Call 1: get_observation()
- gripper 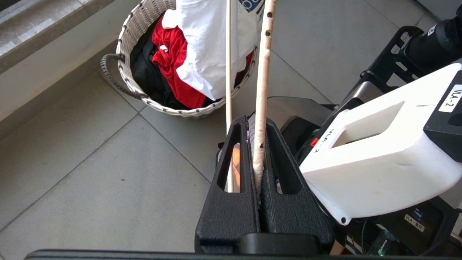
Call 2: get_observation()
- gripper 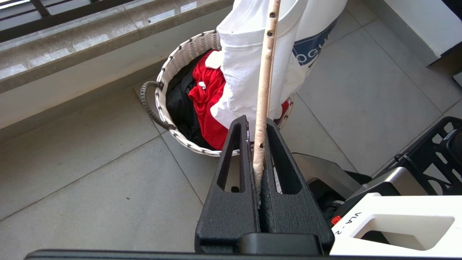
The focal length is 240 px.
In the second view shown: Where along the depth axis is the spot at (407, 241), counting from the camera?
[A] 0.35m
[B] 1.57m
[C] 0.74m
A
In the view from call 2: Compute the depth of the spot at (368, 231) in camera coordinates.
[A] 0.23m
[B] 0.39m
B
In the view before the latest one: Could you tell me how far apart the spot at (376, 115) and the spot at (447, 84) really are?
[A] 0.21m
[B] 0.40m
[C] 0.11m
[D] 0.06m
C
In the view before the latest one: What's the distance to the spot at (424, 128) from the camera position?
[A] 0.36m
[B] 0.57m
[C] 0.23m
C
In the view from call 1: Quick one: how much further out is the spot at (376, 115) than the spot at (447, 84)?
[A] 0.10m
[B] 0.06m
A
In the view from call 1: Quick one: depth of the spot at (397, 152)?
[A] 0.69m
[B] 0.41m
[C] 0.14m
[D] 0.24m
D
